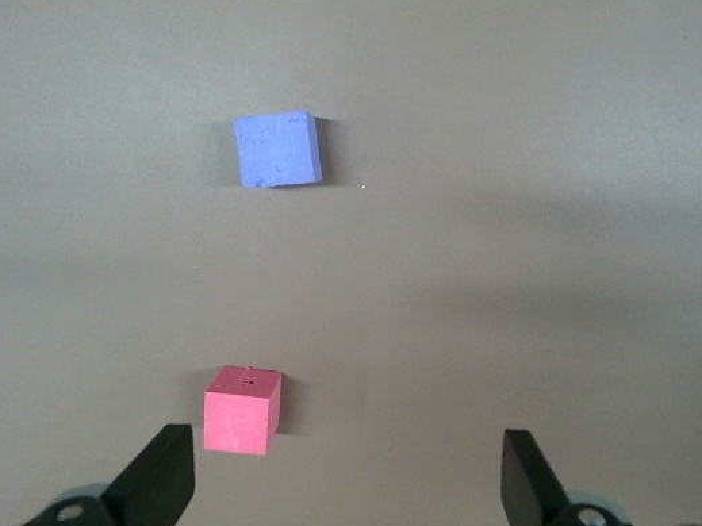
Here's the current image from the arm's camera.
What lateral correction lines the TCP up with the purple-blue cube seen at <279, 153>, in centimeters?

left: 7.6 centimeters

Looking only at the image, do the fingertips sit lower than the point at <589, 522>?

no

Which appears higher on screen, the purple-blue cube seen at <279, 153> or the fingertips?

the purple-blue cube seen at <279, 153>

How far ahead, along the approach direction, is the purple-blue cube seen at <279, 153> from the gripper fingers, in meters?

0.287 meters

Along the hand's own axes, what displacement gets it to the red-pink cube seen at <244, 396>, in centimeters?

left: 11.7 centimeters / down: 9.2 centimeters / forward: 31.2 centimeters

